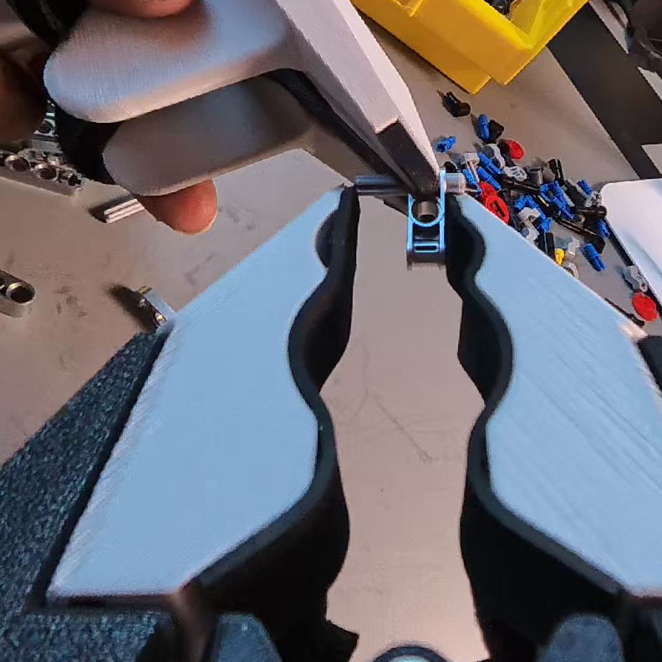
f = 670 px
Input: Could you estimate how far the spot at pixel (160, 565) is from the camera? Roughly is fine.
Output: 3 inches or so.
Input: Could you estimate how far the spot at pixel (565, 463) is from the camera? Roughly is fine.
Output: 3 inches or so.
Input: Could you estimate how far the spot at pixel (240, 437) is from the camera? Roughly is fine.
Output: 3 inches or so.
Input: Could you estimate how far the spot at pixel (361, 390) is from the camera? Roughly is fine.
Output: 10 inches or so.
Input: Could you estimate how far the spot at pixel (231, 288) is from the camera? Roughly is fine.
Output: 4 inches or so.
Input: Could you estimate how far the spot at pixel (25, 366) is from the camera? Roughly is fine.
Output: 8 inches or so.
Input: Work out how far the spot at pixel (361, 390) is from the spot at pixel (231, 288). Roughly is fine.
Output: About 6 inches, straight-line.
